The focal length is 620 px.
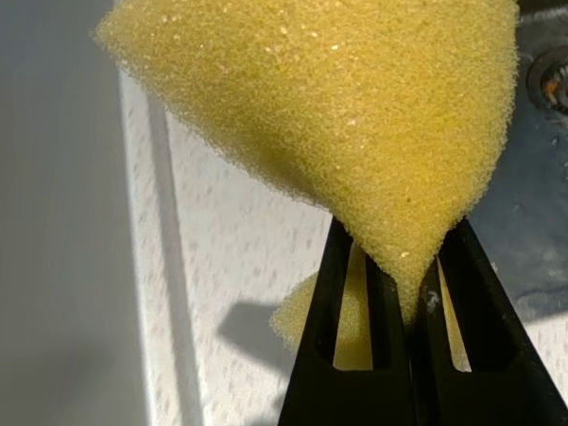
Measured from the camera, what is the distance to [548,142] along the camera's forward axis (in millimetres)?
498

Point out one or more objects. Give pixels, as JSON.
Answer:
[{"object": "yellow sponge", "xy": [344, 39]}]

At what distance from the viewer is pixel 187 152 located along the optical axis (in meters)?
0.40

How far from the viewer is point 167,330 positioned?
0.31 m

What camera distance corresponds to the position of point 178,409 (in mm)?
293

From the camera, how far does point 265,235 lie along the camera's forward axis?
370 millimetres

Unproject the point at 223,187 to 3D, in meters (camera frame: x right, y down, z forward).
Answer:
(-0.036, -0.016, 0.389)

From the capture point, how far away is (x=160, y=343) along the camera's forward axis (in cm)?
30.5

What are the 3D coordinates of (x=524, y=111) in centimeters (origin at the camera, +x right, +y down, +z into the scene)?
(21.0, -8.8, 51.4)

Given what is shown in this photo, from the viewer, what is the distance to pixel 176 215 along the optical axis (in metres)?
0.38

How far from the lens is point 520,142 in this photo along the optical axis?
19.81 inches
